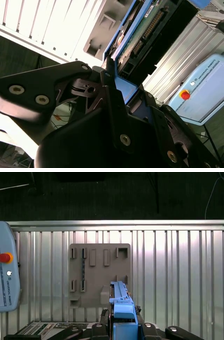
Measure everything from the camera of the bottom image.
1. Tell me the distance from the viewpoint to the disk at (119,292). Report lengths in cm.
17.5 cm.
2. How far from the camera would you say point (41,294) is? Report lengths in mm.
479 mm.
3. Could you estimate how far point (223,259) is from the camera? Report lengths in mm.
471 mm.
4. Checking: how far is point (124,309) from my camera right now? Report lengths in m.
0.124 m.
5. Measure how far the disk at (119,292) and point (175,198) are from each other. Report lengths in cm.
140.2 cm.
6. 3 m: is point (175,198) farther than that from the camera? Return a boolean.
False
